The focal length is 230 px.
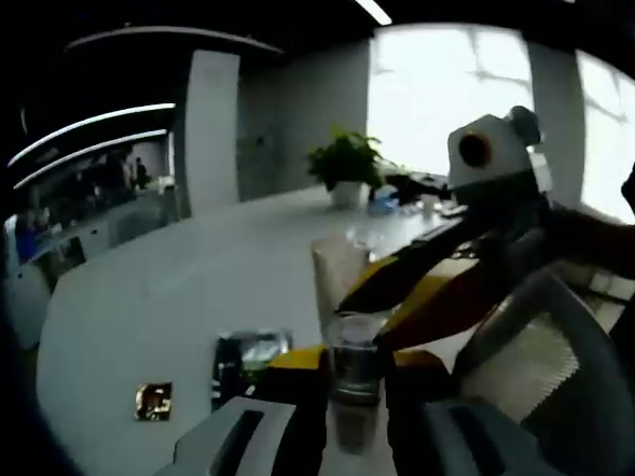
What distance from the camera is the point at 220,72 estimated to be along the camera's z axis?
2.046 m

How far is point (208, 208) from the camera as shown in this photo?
2.605 meters

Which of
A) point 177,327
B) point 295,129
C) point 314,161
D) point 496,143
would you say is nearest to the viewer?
point 496,143

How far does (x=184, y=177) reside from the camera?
7.478 ft

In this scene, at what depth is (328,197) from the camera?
129.2 centimetres

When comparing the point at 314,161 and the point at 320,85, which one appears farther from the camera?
the point at 320,85

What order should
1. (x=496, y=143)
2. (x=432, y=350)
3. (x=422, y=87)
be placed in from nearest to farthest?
(x=496, y=143)
(x=432, y=350)
(x=422, y=87)

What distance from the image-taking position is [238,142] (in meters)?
3.034

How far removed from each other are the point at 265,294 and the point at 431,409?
1.312 feet

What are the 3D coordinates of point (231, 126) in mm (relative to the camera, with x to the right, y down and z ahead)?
(-1121, -1394, 2500)

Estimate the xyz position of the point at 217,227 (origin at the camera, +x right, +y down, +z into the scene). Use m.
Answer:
(-0.398, -0.043, 0.846)

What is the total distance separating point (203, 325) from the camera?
1.094 ft

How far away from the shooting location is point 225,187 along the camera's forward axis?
2762 millimetres

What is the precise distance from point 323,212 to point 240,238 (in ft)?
1.287

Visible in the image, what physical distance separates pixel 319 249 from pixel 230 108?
2.966 m

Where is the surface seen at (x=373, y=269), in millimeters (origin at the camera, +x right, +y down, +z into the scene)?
(31, 18, 125)

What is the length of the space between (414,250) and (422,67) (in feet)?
8.040

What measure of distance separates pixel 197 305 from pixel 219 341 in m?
0.124

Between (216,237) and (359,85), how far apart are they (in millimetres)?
2238

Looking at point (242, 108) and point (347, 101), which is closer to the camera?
point (347, 101)

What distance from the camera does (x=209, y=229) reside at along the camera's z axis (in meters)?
0.828

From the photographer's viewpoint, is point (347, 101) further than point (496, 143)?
Yes

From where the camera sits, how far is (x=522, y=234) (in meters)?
0.078
